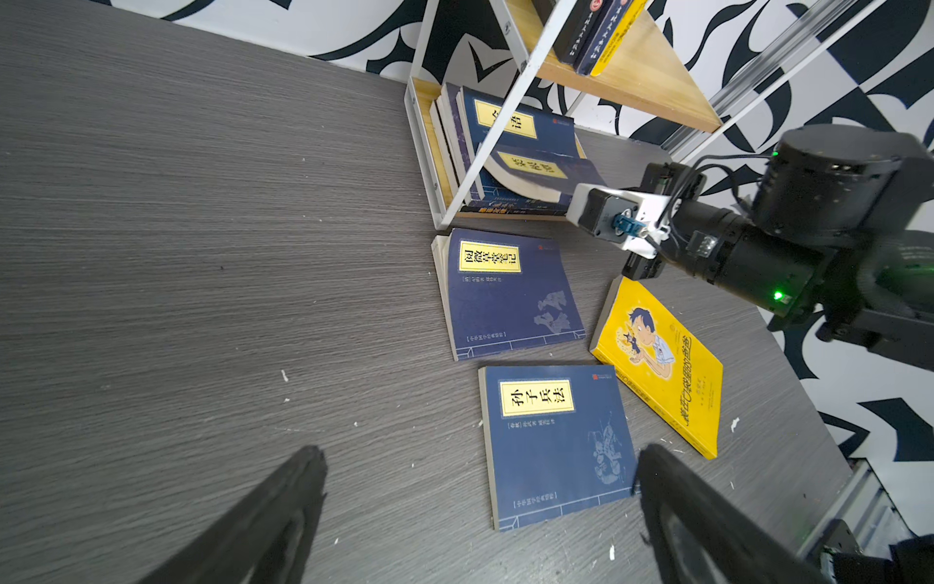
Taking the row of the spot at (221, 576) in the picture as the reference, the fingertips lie above it.
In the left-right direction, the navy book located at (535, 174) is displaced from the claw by 70 mm right.
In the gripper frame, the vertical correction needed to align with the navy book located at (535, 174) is 19 mm up.
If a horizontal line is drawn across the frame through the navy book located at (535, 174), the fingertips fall below it.
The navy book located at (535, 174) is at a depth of 380 mm.
